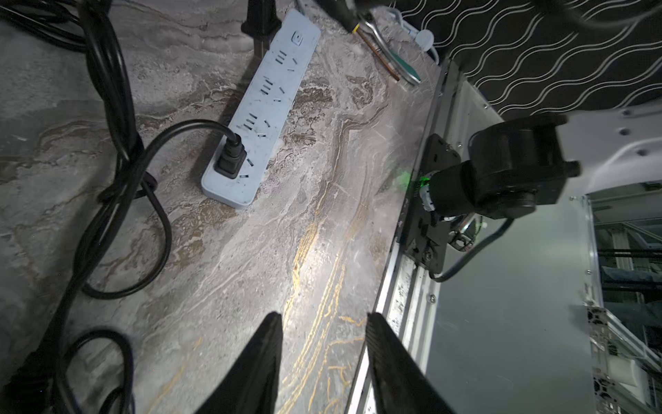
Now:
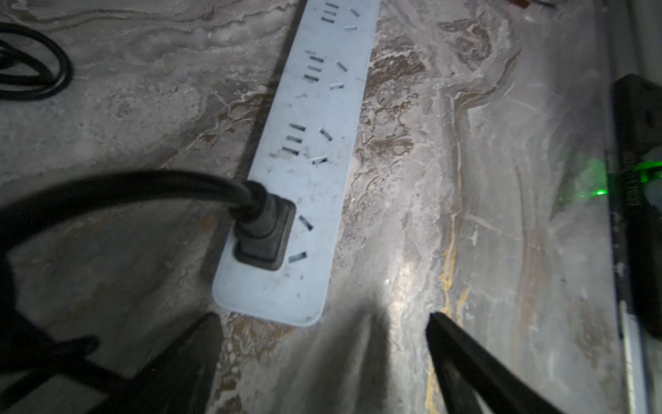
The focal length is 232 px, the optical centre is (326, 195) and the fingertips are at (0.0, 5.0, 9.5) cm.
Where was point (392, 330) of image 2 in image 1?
[285, 227]
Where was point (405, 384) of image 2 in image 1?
[286, 250]
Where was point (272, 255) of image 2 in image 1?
[233, 171]
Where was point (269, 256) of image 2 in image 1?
[231, 171]
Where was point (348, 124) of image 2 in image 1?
[279, 121]
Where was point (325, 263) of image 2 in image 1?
[256, 183]
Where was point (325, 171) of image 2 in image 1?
[263, 141]
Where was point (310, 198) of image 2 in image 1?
[254, 151]
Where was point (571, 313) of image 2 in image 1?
[371, 237]
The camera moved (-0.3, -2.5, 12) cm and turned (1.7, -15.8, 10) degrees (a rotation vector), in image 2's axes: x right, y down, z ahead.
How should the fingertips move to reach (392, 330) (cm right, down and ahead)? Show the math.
Same point in image 1: (285, 227)
Lens distortion: small
Corrected for the turn = (285, 227) rotated by (-1.7, 15.8, -10) degrees = (356, 235)
Shift in y = 235 - 330 = -95 px
Pixels from centre = 235 - 195 = 40 px
Depth = (focal length · move down - pixels from centre · move ahead) / shift = (232 · (-2.5) - 40 · 12) / (-95) = (-580 - 480) / (-95) = -1060 / (-95) = 11.2 cm
Right of the camera ≈ 3.2 cm
Down from the camera ≈ 6.1 cm
From the fingertips = (right, down, depth) - fingertips = (3.2, 6.1, 11.2) - (0.0, 5.0, 9.5) = (3.2, 1.1, 1.7) cm
Would closing now pinch that exact spot? maybe
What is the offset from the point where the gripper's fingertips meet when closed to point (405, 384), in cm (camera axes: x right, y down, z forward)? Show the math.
Same point in image 1: (286, 250)
Lens distortion: small
Corrected for the turn = (286, 250) rotated by (-1.7, 15.8, -10) degrees = (361, 258)
Shift in y = 258 - 384 = -126 px
Pixels from centre = 258 - 195 = 63 px
Depth = (focal length · move down - pixels from centre · move ahead) / shift = (232 · (-2.5) - 63 · 12) / (-126) = (-580 - 756) / (-126) = -1336 / (-126) = 10.6 cm
Right of the camera ≈ 3.6 cm
Down from the camera ≈ 8.1 cm
From the fingertips = (right, down, depth) - fingertips = (3.6, 8.1, 10.6) - (0.0, 5.0, 9.5) = (3.6, 3.1, 1.1) cm
Would closing now pinch that exact spot? no
